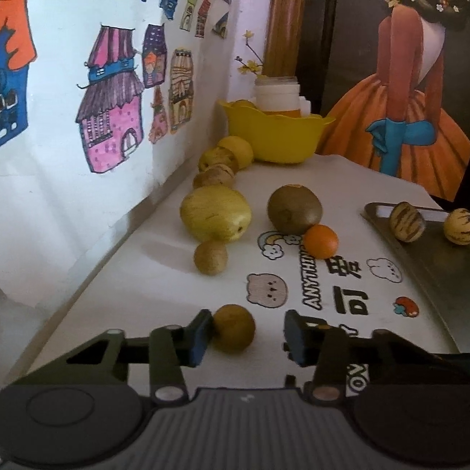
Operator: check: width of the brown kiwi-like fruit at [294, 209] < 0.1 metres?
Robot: yes
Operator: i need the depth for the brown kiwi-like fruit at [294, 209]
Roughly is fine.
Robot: roughly 0.25 metres
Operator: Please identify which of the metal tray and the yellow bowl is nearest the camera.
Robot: the metal tray
